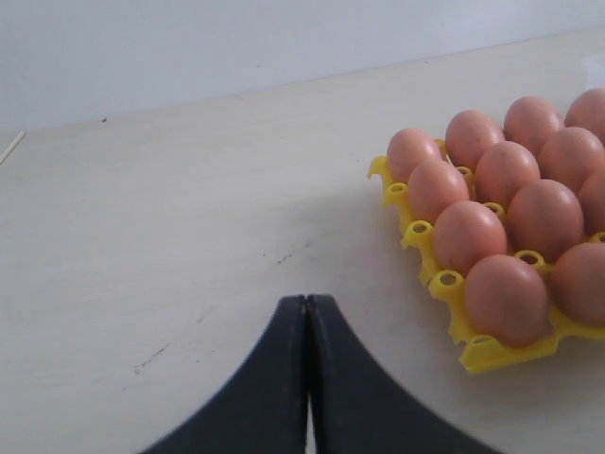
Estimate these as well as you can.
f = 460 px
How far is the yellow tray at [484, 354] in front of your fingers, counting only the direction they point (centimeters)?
It's 10.0 cm.

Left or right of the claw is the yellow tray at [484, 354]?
Right, judging by the image.

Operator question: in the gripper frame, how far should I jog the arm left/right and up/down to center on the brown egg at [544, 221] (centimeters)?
Move 13.7 cm to the right and 3.0 cm down.

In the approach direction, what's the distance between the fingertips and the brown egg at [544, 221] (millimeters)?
145 mm ahead.

